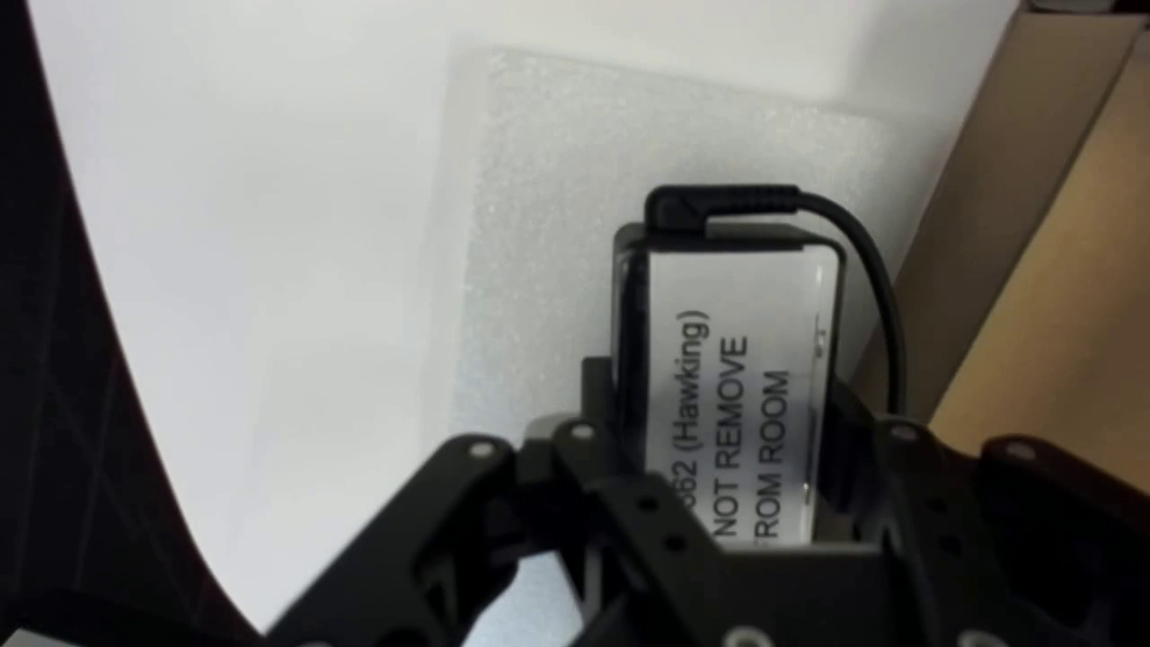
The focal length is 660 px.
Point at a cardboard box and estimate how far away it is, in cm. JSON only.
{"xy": [987, 217], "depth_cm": 16.7}
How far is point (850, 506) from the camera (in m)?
0.137
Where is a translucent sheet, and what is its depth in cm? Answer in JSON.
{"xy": [539, 225], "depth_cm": 18.6}
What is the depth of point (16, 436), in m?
1.096
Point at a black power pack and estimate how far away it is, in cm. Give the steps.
Location: (720, 351)
Opposite edges: (612, 362), (832, 368)
Size in pixels = √((832 − 612)² + (368 − 362)²) = 220 px
Actual size ≈ 4.9 cm
Distance from the camera = focal length × actual size ÷ size in pixels = 660 × 4.9 ÷ 220 = 14.7 cm
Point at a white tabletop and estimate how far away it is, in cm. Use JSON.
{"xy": [269, 269], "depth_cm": 19.0}
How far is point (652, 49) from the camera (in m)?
0.167
